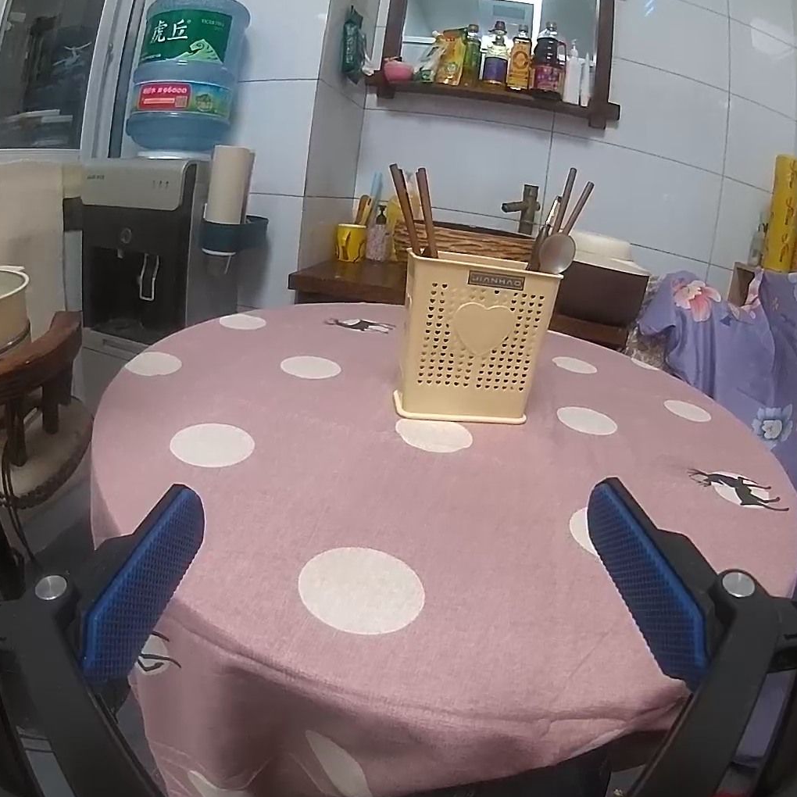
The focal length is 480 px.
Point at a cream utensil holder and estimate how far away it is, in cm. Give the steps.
Position in the image: (479, 316)
Edge pixels: (405, 332), (540, 346)
Size in the image = √((540 - 405)² + (346 - 332)²) = 136 px
Actual size ≈ 13.1 cm
Distance = focal length · actual size / size in the image = 480 · 13.1 / 136 = 46.2 cm
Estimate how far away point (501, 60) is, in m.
1.19
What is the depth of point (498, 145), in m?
1.35
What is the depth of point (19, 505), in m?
0.41
